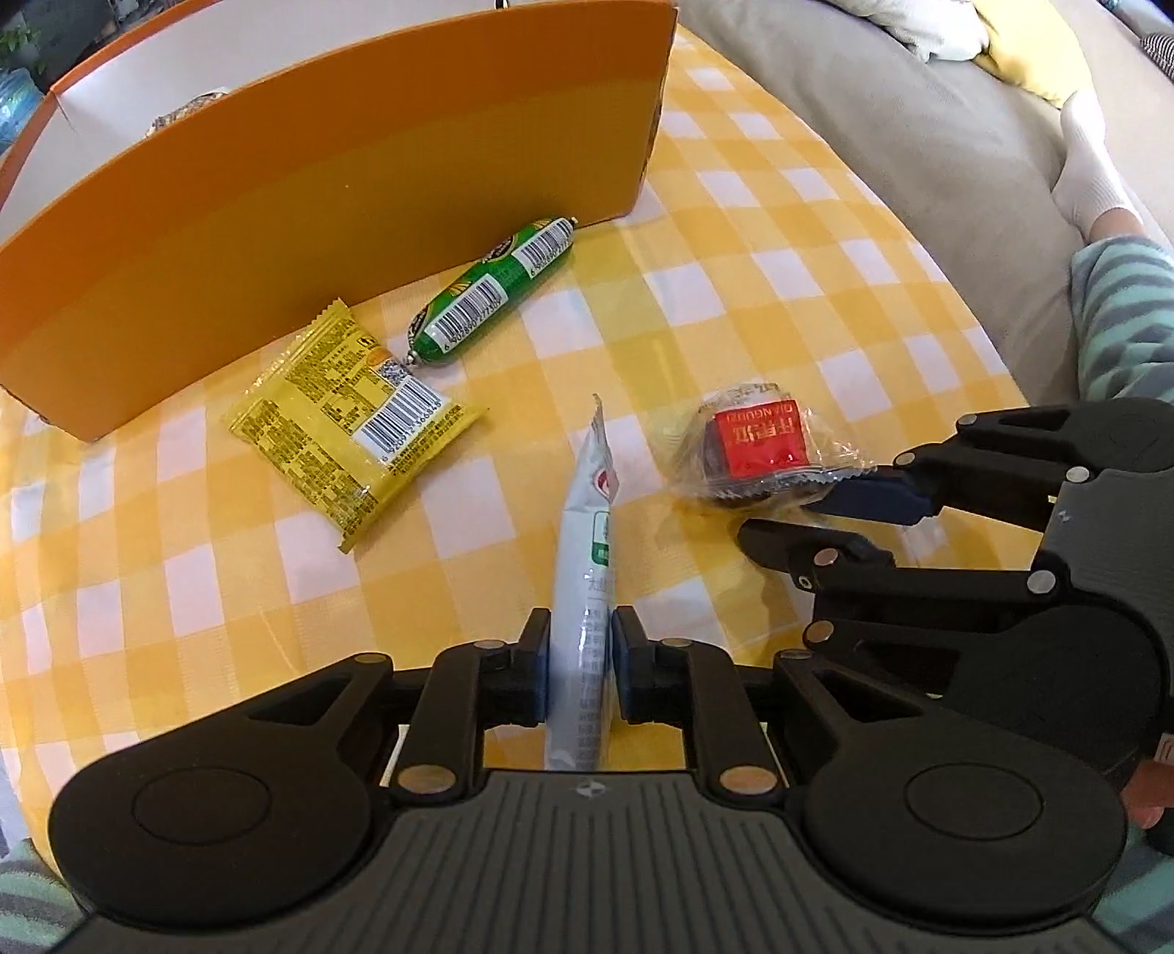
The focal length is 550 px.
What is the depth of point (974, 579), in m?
0.099
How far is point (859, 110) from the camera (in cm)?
37.2
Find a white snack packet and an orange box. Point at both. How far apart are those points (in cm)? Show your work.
White snack packet: at (588, 529), depth: about 12.3 cm
Orange box: at (331, 206), depth: about 15.4 cm
Gap across the image: about 13.8 cm
Depth gap = 15.4 - 12.3 = 3.1 cm
Straight-line distance = sqrt(gap across the image^2 + depth gap^2) = sqrt(13.8^2 + 3.1^2) = 14.1 cm
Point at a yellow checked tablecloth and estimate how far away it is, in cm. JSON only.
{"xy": [771, 243], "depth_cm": 23.5}
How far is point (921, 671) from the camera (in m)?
0.095
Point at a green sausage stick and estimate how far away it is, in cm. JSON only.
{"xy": [492, 294], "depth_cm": 19.1}
